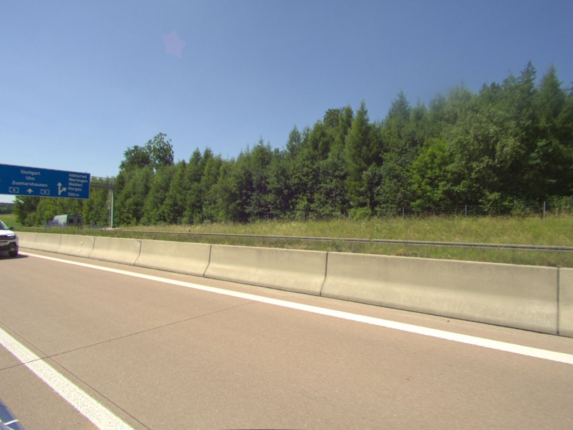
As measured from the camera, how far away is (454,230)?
27.1 meters

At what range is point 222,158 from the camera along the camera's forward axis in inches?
2329

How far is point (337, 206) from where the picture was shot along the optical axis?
39889 mm

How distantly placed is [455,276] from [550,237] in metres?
21.9

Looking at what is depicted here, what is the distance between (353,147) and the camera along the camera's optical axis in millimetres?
40171

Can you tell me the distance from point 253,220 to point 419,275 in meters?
41.3

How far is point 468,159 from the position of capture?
31.5m

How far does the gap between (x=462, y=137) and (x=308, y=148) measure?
20.4m

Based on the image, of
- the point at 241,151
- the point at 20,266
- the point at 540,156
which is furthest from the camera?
the point at 241,151

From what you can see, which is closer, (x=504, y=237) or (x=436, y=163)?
(x=504, y=237)

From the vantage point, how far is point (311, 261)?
7.17 metres

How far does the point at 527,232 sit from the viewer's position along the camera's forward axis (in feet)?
79.3

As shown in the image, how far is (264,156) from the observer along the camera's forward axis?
52005mm

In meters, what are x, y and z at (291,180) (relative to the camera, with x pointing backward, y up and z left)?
(-43.44, 4.09, -0.59)

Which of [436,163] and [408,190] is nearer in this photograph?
[436,163]

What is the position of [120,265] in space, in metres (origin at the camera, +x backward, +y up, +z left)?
(-11.51, -1.61, 5.48)

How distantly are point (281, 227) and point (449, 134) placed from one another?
18577 mm

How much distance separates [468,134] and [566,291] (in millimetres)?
30448

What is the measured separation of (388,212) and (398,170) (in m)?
4.13

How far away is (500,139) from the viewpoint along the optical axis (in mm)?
31620

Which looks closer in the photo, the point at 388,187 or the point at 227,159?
the point at 388,187

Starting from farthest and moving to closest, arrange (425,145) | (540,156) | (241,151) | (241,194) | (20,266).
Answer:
(241,151)
(241,194)
(425,145)
(540,156)
(20,266)

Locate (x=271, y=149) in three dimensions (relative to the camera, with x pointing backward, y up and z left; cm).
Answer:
(-6285, 1121, 265)
